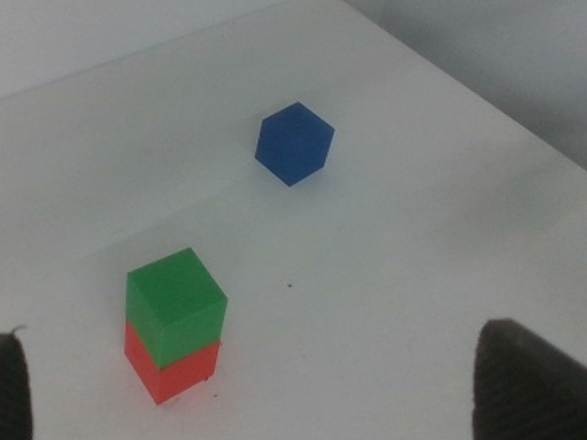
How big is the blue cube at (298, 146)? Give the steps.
Real span ≈ 7.3 cm
Opposite edges: (266, 118), (322, 167)
Apparent span = √((322 - 266)² + (167 - 118)²) = 74 px
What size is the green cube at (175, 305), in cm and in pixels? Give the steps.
Real span ≈ 7.0 cm
Opposite edges: (154, 262), (198, 350)
Apparent span = √((198 - 154)² + (350 - 262)²) = 98 px
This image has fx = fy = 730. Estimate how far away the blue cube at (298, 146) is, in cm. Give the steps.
Depth = focal length · real span / apparent span = 730 · 7.3 / 74 = 72.0 cm
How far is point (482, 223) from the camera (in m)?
0.689
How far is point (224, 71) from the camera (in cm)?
80.5
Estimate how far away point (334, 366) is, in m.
0.568
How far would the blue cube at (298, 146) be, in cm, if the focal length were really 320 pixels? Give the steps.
Depth = focal length · real span / apparent span = 320 · 7.3 / 74 = 31.6 cm
